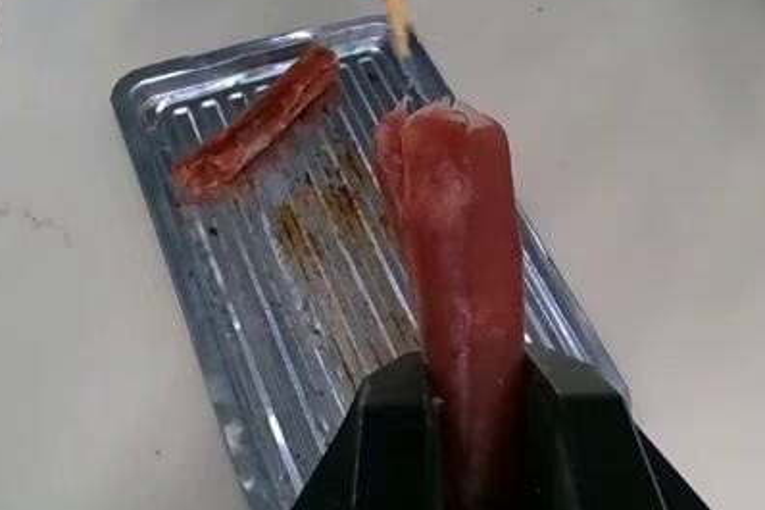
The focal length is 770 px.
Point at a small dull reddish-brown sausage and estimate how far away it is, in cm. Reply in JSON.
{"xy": [220, 160], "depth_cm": 30.6}
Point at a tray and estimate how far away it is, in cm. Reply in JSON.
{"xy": [287, 272], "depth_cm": 30.0}
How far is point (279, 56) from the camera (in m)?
0.35
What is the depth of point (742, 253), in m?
0.33
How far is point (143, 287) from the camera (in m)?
0.30
